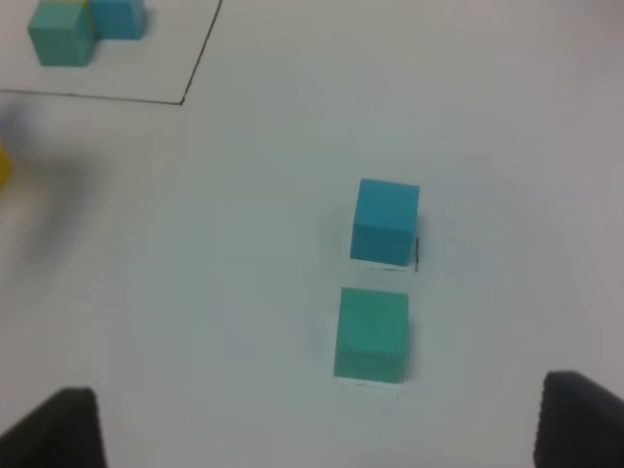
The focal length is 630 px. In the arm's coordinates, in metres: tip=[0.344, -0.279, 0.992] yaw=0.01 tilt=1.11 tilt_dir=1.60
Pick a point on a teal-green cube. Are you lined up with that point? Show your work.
Teal-green cube: pixel (370, 334)
Going straight down, the gripper lands: below the image
Gap right in the image ≈ 0.042 m
Gap up in the image ≈ 0.143 m
Image right, in the arm's axes = (cos(yaw), sin(yaw)) = (cos(0.01), sin(0.01)) = (1.000, 0.010)
Image up, in the arm's axes = (-sin(yaw), cos(yaw)) = (-0.010, 1.000)
Move = gap right × image right + gap up × image up = 0.042 × (1.000, 0.010) + 0.143 × (-0.010, 1.000) = (0.041, 0.143) m
Goal = tip + move = (0.344, -0.279) + (0.041, 0.143) = (0.385, -0.136) m
Distance to move = √(0.041² + 0.143²) = 0.149 m
Lined up (within 0.02 m)? 0.149 ≥ 0.02, so no
